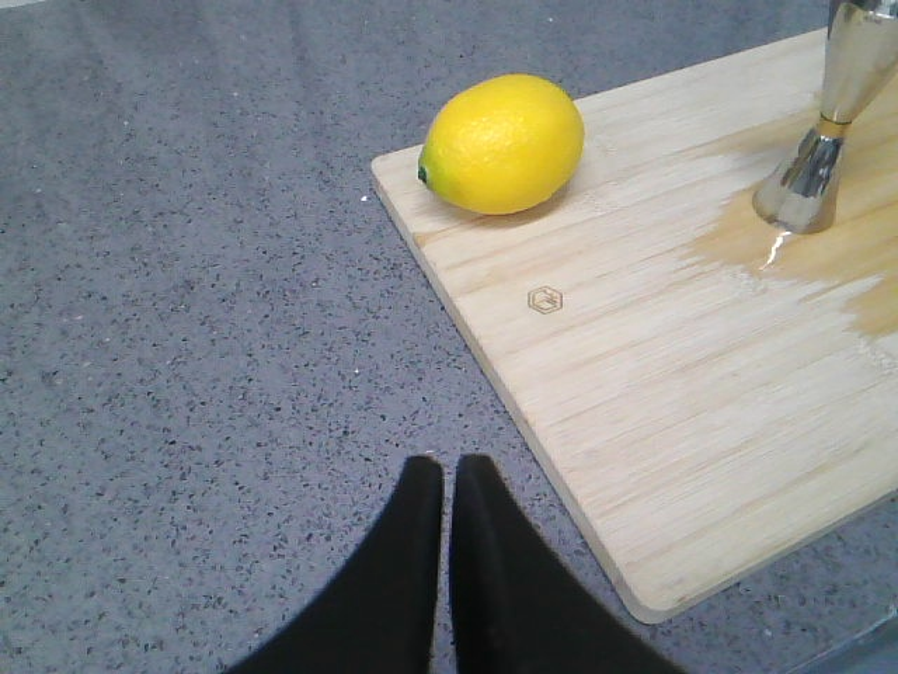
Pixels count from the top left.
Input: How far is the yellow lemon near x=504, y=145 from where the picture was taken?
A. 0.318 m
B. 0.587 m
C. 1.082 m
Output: A
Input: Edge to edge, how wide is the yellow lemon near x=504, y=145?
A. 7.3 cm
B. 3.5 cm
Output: A
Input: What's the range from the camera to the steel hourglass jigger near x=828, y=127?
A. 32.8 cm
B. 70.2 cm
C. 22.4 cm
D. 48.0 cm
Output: A
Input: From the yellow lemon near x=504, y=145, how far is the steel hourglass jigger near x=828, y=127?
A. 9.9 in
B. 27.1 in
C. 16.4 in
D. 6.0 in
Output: D
